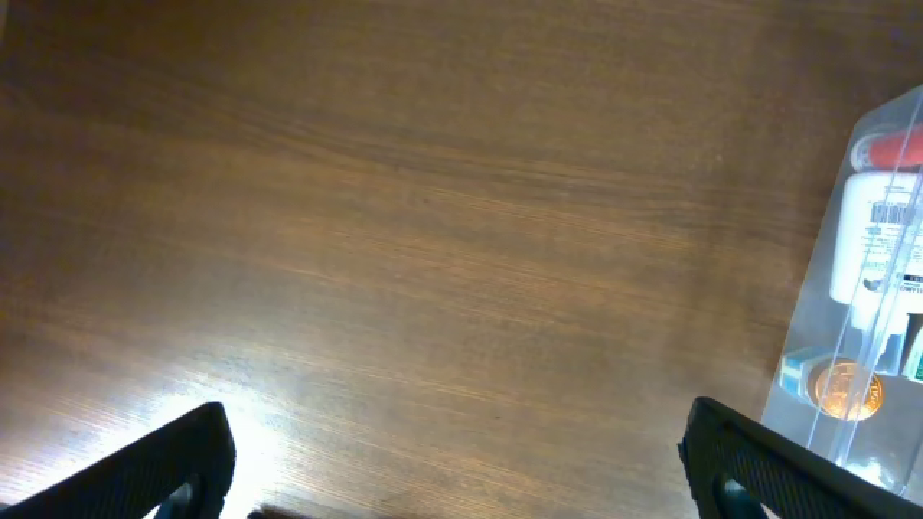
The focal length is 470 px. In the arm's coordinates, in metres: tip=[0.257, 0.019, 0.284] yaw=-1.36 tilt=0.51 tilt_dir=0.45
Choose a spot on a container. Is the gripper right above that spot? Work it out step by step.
Container: at (844, 404)
Going straight down, the gripper lands at: (509, 316)
Error right in the picture: about 0.226 m
Error up in the picture: about -0.051 m
Picture right, in the arm's axes = (cos(yaw), sin(yaw)) = (cos(-1.36), sin(-1.36)) = (0.209, -0.978)
Picture up, in the arm's axes = (-sin(yaw), cos(yaw)) = (0.978, 0.209)
Move = error right * picture right + error up * picture up = 0.226 * (0.209, -0.978) + (-0.051) * (0.978, 0.209) = (-0.003, -0.232) m
Target = tip + move = (0.257, 0.019) + (-0.003, -0.232) = (0.254, -0.213) m
Distance to move = sqrt((-0.003)^2 + (-0.232)^2) = 0.232 m
Lined up (within 0.02 m)? 0.232 >= 0.02, so no
